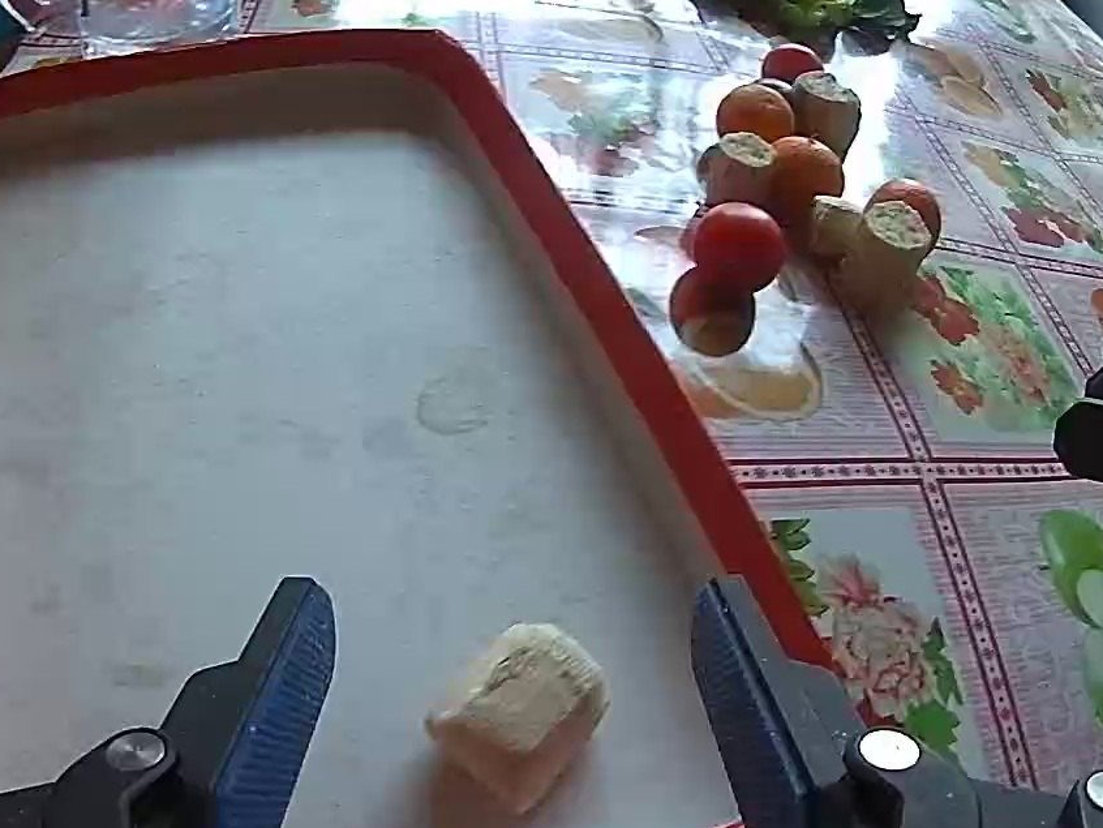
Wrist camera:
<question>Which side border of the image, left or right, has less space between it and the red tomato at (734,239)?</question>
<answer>right</answer>
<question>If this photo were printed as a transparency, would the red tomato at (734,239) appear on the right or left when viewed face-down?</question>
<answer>left</answer>
